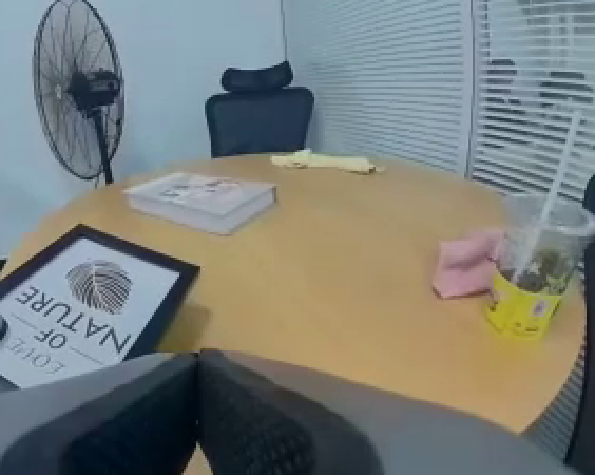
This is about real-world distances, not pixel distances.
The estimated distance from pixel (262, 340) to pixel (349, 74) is 115.7 cm.
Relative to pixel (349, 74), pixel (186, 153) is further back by 53.7 cm.
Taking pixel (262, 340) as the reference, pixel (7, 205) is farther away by 107.1 cm.
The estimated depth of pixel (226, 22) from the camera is 150.6 cm.
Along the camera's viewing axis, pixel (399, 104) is 100.1 cm out.
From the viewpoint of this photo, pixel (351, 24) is 106.6 cm away.
